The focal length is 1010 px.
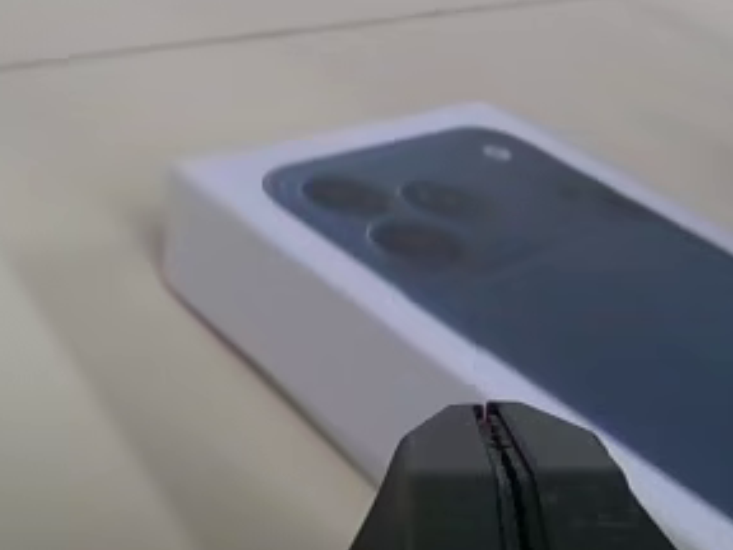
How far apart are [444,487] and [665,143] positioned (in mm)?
241

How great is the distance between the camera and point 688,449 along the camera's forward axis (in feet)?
0.431

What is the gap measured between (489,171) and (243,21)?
0.103 m

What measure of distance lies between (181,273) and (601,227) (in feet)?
0.252

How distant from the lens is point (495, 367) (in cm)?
14.2

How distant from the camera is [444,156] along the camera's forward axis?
202 mm

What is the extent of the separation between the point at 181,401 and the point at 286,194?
4.1 centimetres

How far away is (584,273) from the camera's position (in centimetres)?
17.0

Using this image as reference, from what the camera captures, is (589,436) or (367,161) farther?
(367,161)

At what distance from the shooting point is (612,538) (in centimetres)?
6.9

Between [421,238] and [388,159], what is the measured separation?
28mm

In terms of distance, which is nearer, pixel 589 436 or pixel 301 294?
pixel 589 436

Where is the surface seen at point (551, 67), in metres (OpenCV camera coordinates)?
(0.058, -0.064, 0.315)

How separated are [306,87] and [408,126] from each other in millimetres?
52

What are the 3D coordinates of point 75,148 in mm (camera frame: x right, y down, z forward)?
(-57, -24, 201)

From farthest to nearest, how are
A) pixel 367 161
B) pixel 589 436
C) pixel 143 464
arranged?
pixel 367 161, pixel 143 464, pixel 589 436

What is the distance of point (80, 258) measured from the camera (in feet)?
0.572

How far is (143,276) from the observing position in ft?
0.576

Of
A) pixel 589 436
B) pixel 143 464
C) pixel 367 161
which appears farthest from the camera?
pixel 367 161

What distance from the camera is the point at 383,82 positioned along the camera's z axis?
26.8cm

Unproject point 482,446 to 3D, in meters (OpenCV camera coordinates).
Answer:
(0.010, 0.015, 0.084)

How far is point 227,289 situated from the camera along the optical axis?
0.170 meters
